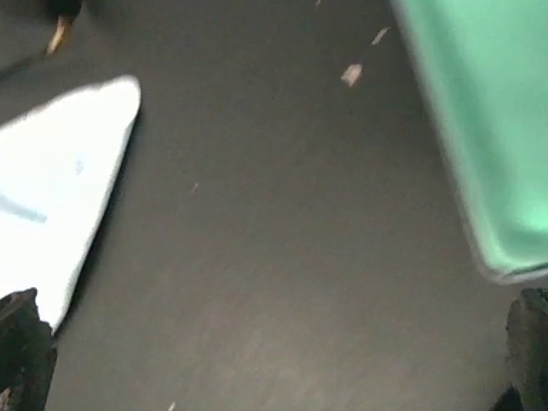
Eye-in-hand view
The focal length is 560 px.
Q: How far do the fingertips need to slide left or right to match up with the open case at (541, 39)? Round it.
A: Right by 0.09 metres.
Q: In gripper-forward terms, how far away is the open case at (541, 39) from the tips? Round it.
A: 0.11 metres.
